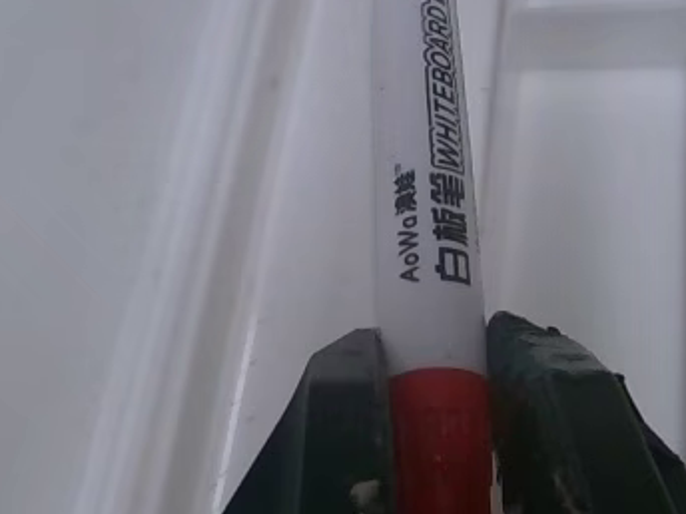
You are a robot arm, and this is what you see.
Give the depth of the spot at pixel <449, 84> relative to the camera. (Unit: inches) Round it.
around 5in
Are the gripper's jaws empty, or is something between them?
Something is between them
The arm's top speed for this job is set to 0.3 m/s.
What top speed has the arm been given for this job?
The arm's top speed is set to 0.3 m/s.
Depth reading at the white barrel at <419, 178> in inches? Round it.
around 4in
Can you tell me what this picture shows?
A white whiteboard marker with a red end and black printed lettering sits between two dark gripper fingers, in front of pale, white surfaces.
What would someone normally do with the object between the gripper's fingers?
It is normally used for writing or drawing on a whiteboard.
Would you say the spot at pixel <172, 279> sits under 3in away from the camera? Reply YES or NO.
NO
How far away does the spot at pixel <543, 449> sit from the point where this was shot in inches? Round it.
around 3in
